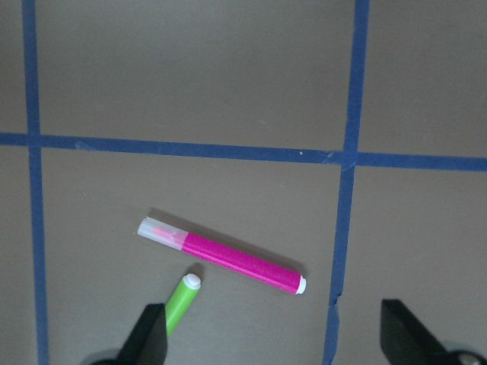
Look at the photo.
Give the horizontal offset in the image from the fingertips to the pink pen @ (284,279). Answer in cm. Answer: right 1.6 centimetres
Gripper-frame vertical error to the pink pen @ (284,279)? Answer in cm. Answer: down 2.2 centimetres
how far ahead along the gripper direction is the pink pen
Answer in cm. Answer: 9.5 centimetres
